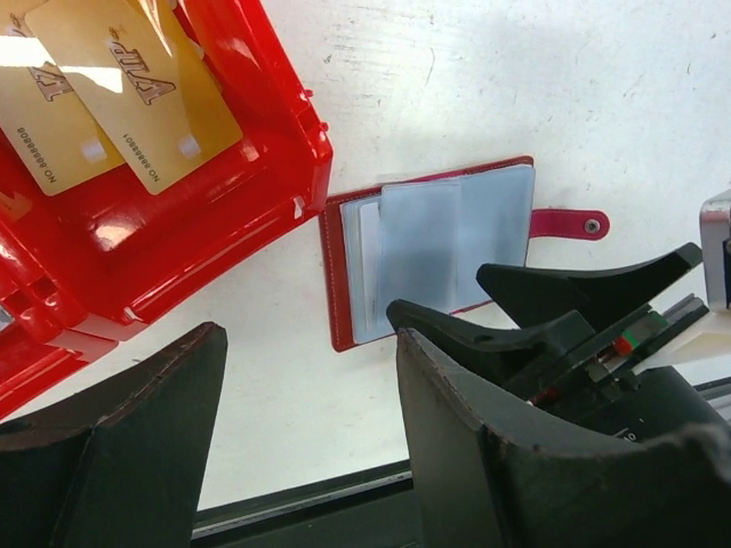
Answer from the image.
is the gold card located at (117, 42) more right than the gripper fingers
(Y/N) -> N
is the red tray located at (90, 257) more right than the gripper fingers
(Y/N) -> N
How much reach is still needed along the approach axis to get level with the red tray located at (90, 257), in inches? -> 2.9
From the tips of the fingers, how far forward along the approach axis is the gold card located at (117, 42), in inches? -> 5.0
